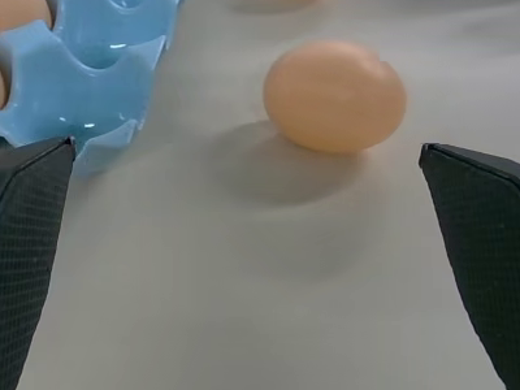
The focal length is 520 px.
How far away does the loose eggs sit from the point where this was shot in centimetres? 17.2
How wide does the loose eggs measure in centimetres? 5.0
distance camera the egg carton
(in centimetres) 18.8
